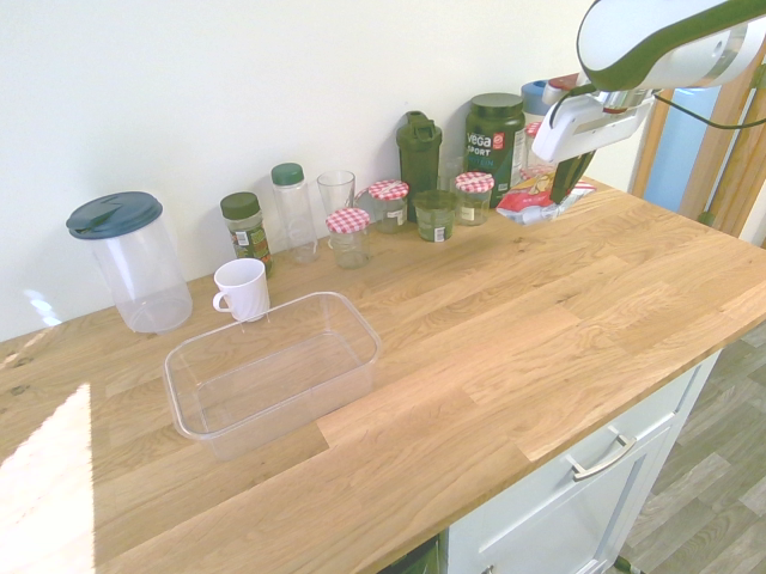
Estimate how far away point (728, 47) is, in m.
0.452
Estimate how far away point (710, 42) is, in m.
0.445
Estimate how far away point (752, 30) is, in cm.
45.1
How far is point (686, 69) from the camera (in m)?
0.461
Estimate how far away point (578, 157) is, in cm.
66.8
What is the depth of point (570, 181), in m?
0.702
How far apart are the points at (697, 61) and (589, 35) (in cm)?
10.5
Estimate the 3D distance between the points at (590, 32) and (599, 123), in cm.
19.0
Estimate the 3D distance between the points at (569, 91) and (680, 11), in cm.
18.2
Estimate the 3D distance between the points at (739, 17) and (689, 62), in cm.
10.0
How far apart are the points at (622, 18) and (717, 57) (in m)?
0.111
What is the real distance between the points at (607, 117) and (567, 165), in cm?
8.2
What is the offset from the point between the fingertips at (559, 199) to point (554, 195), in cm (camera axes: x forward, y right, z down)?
-0.5, -0.9, -0.5
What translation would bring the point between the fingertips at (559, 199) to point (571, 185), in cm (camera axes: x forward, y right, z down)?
-3.0, 0.7, -1.4
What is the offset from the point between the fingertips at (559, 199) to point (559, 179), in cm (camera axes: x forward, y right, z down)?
-2.9, -1.1, -2.4
